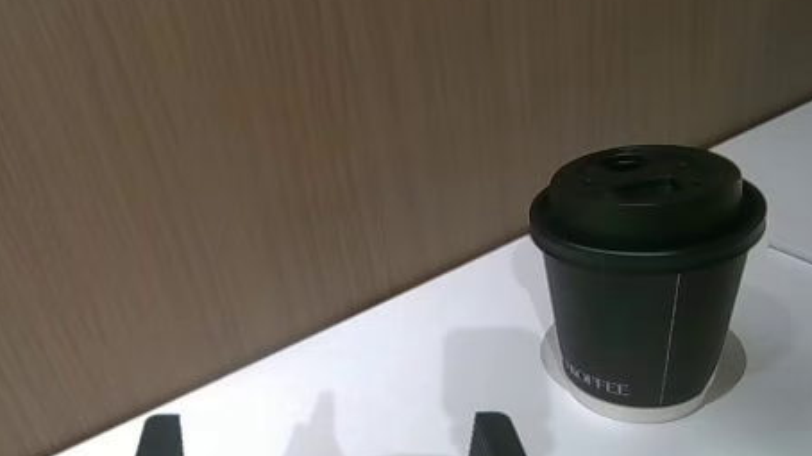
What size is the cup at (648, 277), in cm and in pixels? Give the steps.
True size ≈ 11.6 cm
Edge pixels: (648, 145), (648, 412)
Size in the image = 412 - 145 = 267 px
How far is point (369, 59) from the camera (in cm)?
38.5
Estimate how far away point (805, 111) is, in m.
0.56
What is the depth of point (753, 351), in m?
0.34
